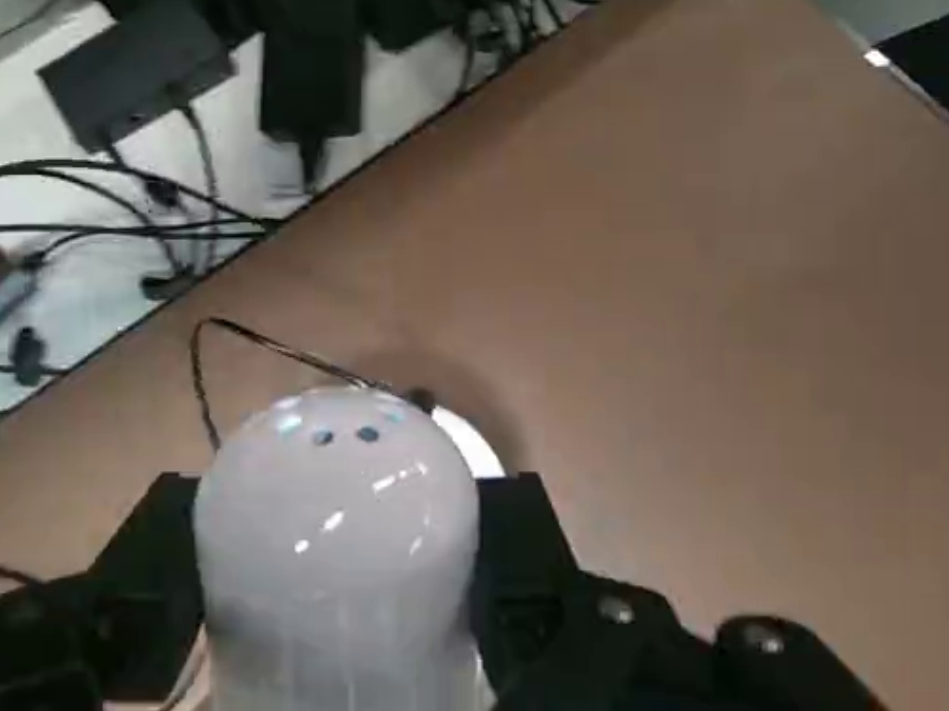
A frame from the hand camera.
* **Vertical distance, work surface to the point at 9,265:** 2.5 centimeters.
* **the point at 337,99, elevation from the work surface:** 4.7 centimeters.
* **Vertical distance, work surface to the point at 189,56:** 2.8 centimeters.
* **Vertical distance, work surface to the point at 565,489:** 0.0 centimeters.
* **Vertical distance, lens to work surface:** 56.1 centimeters.
